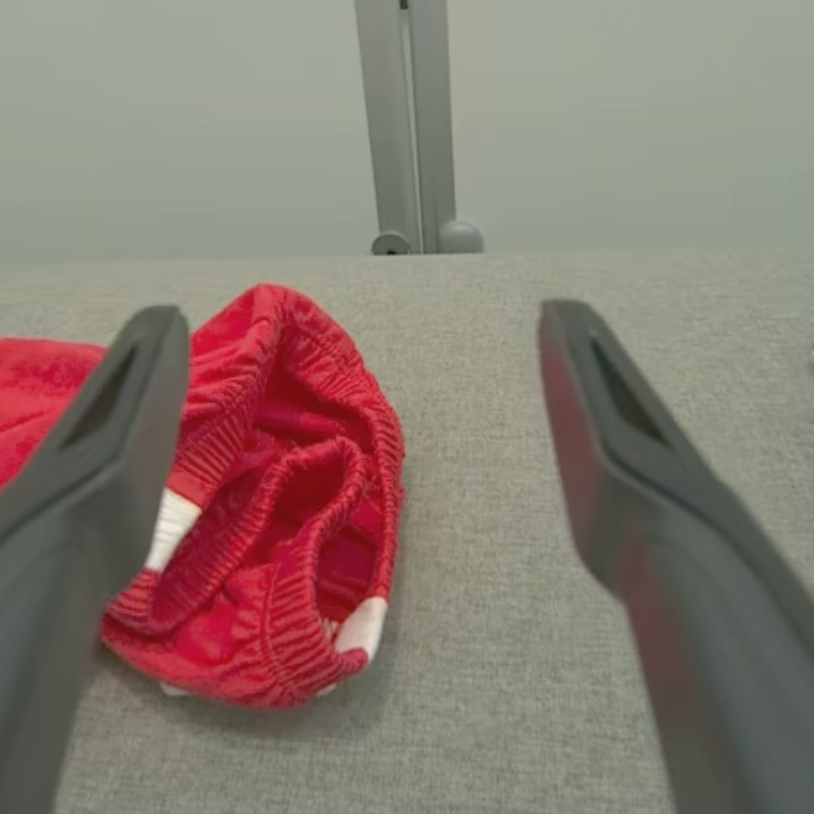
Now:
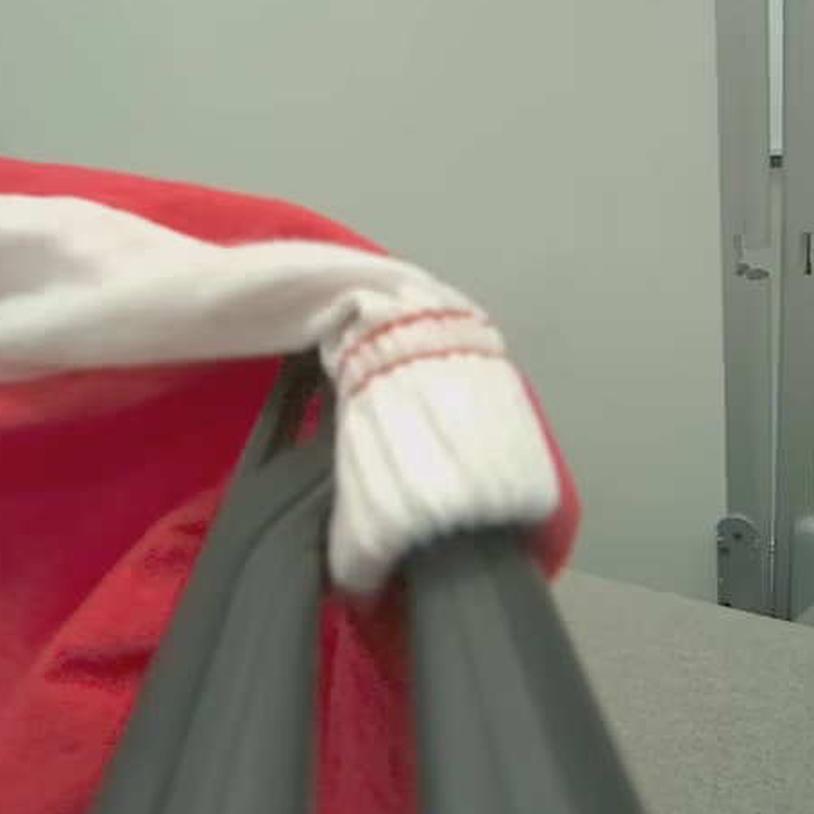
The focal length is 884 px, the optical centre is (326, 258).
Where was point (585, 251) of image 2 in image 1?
out of view
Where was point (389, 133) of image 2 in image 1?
out of view
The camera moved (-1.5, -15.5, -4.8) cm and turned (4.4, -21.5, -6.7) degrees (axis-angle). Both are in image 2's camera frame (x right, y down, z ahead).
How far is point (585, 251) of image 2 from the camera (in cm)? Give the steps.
Match in image 1: out of view, so can't triangulate
Depth by eye ≈ 66.7 cm
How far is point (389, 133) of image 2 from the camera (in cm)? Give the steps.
Match in image 1: out of view, so can't triangulate
Depth by eye ≈ 72.6 cm
